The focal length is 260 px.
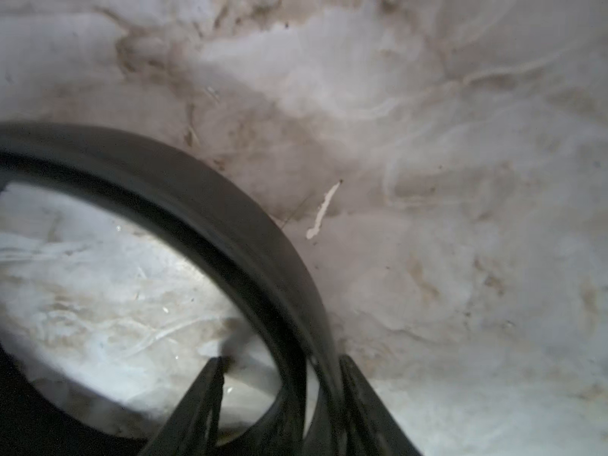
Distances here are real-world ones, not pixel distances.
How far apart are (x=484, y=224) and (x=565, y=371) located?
2.53 inches

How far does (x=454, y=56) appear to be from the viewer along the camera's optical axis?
69mm

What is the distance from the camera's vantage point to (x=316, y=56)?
6.7 cm

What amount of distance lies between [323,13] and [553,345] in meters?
0.124

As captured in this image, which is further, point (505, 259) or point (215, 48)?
point (505, 259)

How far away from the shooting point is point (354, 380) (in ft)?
0.267

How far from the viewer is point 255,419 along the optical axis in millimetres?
105

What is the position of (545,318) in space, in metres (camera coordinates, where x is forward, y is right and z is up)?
(0.094, 0.080, -0.028)

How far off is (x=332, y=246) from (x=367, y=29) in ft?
0.182

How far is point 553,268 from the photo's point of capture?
0.289ft

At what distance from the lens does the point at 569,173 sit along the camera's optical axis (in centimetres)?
7.9

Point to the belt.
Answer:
(228, 197)

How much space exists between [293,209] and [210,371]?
0.186 ft

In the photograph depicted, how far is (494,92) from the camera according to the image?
7.2 cm

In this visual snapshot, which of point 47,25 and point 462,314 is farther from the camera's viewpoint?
point 462,314

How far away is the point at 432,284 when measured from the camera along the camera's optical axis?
88 mm

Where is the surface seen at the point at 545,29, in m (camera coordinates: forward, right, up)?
(0.068, 0.058, 0.045)
